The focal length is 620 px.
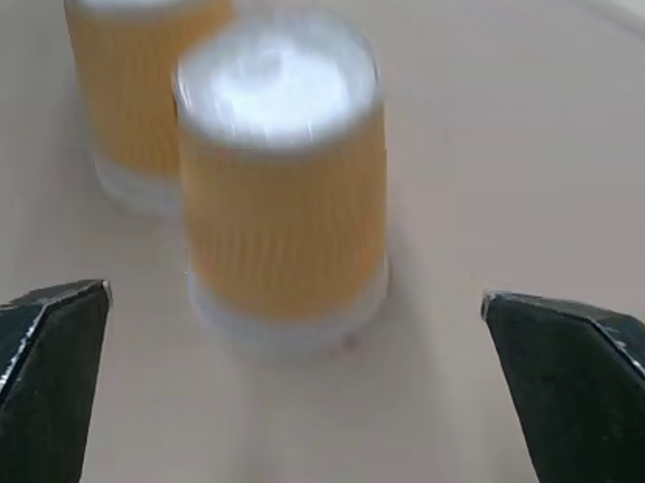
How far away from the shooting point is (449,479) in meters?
0.175

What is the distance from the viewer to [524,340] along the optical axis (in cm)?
9.3

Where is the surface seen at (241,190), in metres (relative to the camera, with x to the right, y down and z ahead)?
(-0.021, -0.013, 0.158)

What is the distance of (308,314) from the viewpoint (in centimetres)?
18.8

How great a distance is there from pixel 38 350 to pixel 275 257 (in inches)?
4.22

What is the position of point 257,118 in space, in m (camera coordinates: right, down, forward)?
(-0.016, -0.030, 0.152)

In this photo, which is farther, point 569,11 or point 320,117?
point 569,11

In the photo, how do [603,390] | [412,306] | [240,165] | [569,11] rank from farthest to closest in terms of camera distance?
[569,11] → [412,306] → [240,165] → [603,390]

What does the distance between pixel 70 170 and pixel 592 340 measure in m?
0.226

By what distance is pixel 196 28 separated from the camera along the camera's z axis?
0.630 feet

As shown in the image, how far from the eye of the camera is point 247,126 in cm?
15.0

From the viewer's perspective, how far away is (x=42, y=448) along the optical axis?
6.6 cm

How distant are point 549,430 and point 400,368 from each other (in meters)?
0.113

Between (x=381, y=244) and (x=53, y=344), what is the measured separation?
0.145 m

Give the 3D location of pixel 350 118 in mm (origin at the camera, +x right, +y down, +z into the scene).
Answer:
(7, -30, 156)

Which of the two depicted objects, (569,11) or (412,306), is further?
(569,11)

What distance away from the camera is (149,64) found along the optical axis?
19.2 centimetres

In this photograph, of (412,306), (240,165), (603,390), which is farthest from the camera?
(412,306)

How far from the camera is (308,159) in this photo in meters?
0.152

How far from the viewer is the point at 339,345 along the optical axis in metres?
0.202

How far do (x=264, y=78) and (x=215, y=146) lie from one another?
0.023 metres

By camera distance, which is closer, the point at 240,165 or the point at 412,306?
the point at 240,165

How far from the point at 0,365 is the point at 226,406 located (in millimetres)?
132
